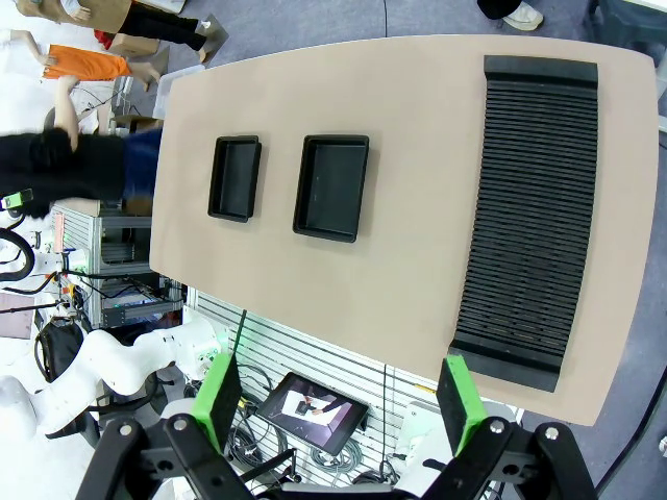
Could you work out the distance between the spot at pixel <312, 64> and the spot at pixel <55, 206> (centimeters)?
around 238.5 cm
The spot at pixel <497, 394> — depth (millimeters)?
around 543 mm
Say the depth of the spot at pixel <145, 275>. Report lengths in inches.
around 91.7 in
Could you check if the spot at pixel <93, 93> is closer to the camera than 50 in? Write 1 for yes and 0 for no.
0
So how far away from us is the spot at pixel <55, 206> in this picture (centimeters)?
around 210.6 cm
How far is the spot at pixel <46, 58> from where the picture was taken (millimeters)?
around 1704 mm
